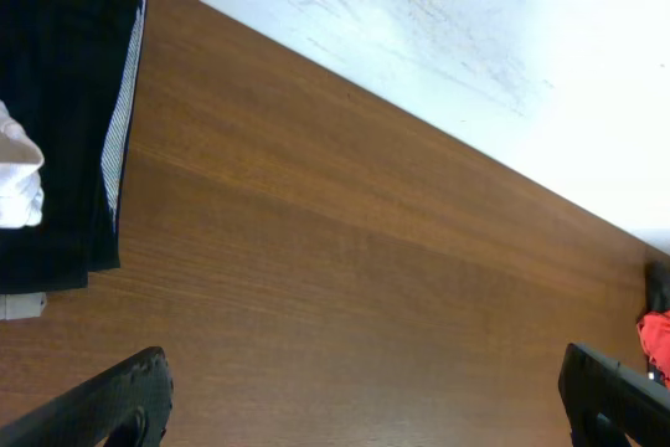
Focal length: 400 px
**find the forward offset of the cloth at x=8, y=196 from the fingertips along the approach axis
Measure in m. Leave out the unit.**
0.125

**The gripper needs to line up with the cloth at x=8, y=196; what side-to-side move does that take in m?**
left by 0.191

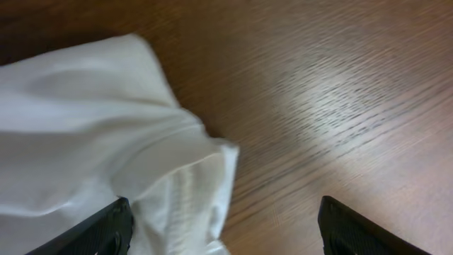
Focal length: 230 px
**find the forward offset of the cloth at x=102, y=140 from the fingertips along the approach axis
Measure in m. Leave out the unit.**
0.032

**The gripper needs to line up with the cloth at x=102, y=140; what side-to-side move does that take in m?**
left by 0.064

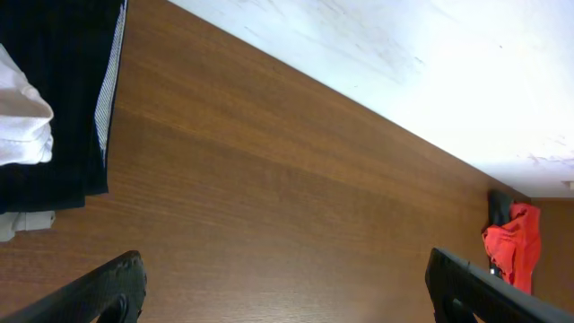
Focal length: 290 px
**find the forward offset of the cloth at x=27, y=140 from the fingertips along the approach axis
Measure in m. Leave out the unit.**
0.124

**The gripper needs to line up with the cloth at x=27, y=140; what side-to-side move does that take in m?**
left by 0.190

